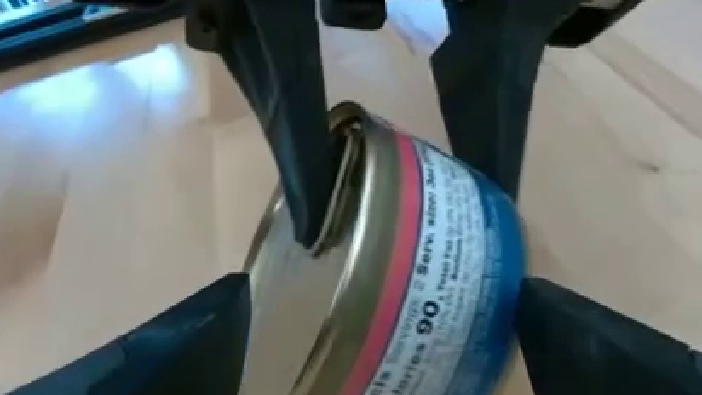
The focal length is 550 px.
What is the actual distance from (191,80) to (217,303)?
35.2 cm

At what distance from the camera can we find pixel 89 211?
0.315 meters

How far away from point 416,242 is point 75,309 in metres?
0.216

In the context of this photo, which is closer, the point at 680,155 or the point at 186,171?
the point at 680,155

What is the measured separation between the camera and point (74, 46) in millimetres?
499

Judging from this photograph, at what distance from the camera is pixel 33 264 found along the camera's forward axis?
11.44 inches

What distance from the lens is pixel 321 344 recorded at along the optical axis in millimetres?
104

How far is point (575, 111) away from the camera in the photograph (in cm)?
29.4

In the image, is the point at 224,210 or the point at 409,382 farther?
the point at 224,210

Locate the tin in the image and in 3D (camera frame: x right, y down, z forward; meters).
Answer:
(380,310), at (0.005, 0.021, 0.103)

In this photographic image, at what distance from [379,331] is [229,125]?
273 mm

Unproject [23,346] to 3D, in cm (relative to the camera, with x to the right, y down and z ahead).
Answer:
(-15.3, 6.9, 24.9)

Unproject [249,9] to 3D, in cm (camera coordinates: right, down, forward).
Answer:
(-2.4, -4.5, 13.0)

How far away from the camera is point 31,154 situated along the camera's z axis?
37.6 cm

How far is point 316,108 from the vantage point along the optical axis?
0.131 m

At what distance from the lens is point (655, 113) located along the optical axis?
28.1 cm

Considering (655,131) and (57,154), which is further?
(57,154)

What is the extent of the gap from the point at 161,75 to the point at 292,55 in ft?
1.075
